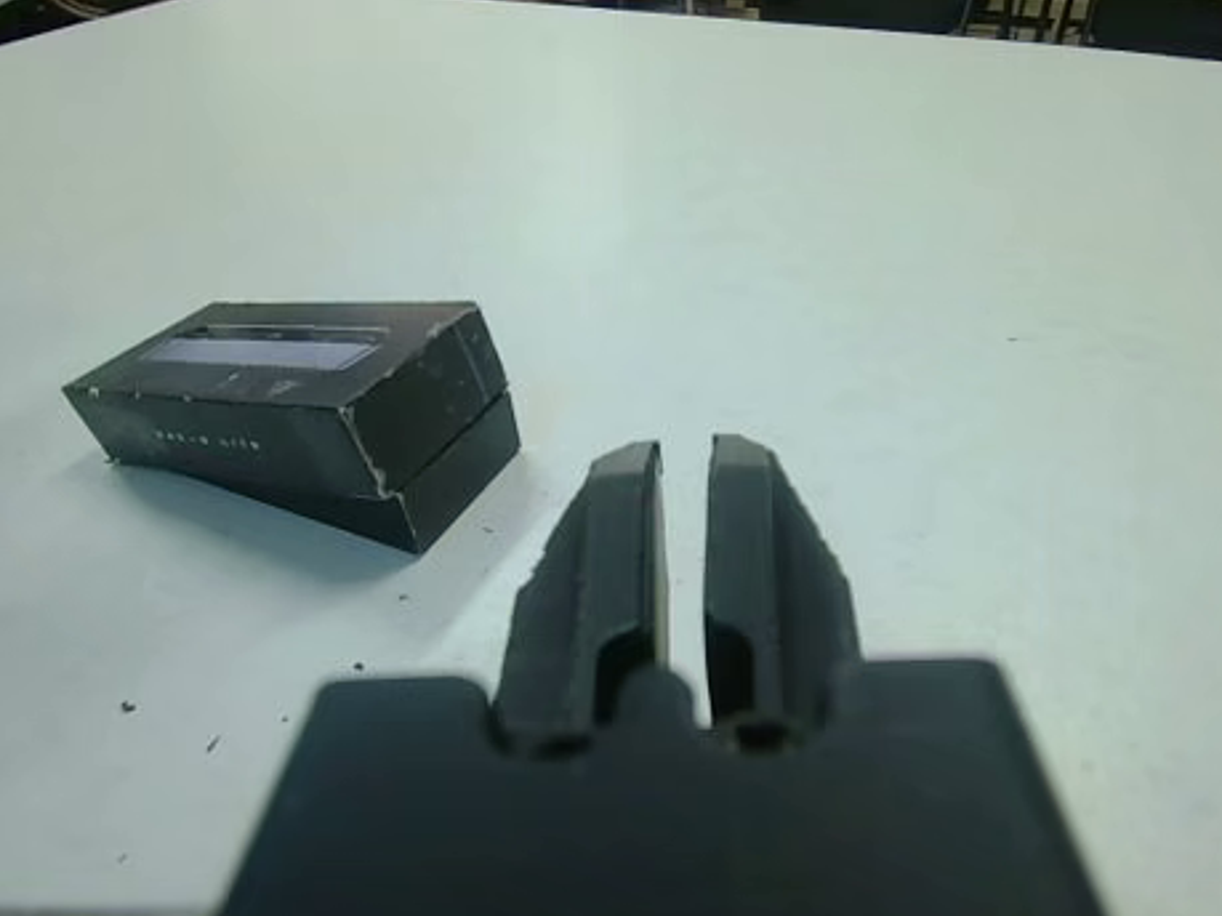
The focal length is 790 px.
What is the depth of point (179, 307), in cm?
28.8
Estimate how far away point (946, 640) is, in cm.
16.7
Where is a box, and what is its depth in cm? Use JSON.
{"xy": [296, 422], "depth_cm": 18.0}
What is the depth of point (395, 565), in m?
0.191
